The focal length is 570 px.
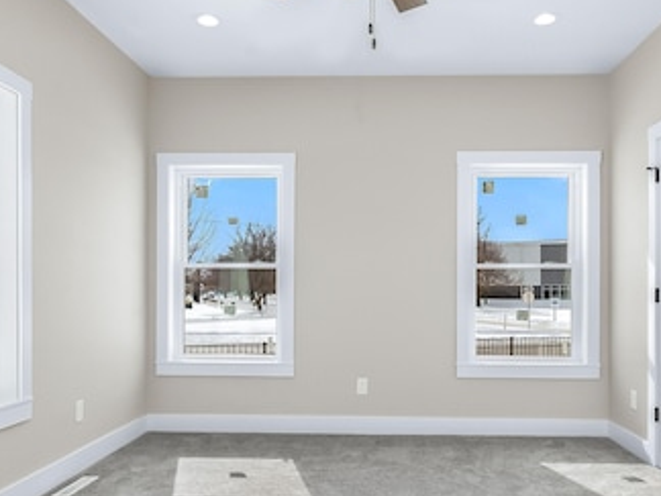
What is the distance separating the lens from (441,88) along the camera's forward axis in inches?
176

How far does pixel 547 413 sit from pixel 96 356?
10.7 ft

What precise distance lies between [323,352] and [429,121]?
6.45 ft

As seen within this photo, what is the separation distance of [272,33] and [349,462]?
9.25ft

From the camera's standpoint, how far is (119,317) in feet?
13.6

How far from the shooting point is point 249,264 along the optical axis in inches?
183

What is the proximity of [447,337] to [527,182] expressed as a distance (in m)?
1.39

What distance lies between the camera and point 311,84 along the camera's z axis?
462cm

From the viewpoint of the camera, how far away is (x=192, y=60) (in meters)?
4.40

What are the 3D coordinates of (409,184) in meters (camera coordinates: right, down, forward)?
(0.63, -0.47, 4.43)

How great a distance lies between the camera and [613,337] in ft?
13.3

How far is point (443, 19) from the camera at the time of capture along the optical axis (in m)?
3.60

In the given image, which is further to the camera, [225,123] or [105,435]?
[225,123]

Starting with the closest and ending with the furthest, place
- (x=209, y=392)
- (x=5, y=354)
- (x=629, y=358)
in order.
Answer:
(x=5, y=354) < (x=629, y=358) < (x=209, y=392)

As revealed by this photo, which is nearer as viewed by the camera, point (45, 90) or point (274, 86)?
point (45, 90)

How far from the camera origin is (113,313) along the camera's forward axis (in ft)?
13.4

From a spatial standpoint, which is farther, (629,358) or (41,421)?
(629,358)

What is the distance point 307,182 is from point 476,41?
158cm

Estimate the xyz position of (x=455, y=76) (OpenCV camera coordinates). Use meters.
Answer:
(0.99, -1.29, 4.47)

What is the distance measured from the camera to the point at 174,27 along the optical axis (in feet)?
12.8

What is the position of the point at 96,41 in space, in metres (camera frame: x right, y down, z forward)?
(-1.46, -1.28, 3.99)

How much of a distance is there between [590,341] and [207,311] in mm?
3054

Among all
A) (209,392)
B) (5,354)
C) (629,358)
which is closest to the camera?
(5,354)
